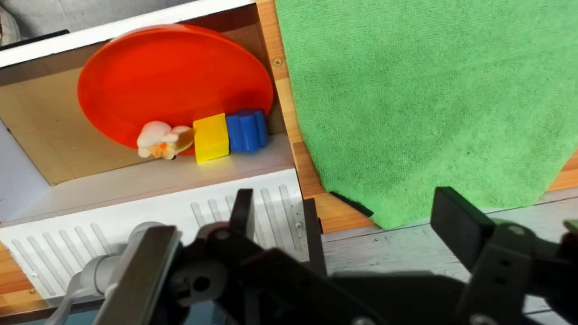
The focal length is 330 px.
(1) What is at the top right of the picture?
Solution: A green cloth
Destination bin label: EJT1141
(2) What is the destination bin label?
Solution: EJT1141
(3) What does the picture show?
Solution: A robot gripper is above a wooden surface with a green cloth and an open compartment holding a red plate and a few small objects.
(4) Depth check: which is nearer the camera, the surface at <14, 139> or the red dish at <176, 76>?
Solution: red dish at <176, 76>
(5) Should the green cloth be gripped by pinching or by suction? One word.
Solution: Pinching
